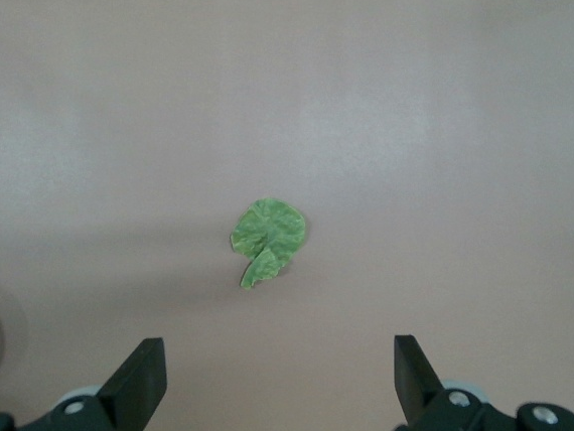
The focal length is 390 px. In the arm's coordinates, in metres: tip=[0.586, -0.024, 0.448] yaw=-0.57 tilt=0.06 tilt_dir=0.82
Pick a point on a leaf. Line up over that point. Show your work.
Leaf: at (269, 233)
Spot straight below the gripper: (293, 223)
Offset right in the picture: about -0.038 m
Offset up in the picture: about -0.015 m
Picture right, in the arm's axes = (cos(yaw), sin(yaw)) = (cos(-0.57), sin(-0.57)) = (0.842, -0.540)
Picture up, in the arm's axes = (-sin(yaw), cos(yaw)) = (0.540, 0.842)
Move = offset right * picture right + offset up * picture up = -0.038 * (0.842, -0.540) + (-0.015) * (0.540, 0.842) = (-0.040, 0.008) m
Target = tip + move = (0.586, -0.024) + (-0.040, 0.008) = (0.546, -0.016) m
Distance to move = sqrt((-0.040)^2 + 0.008^2) = 0.041 m
Lined up before moving (within 0.02 m)? 0.041 >= 0.02, so no
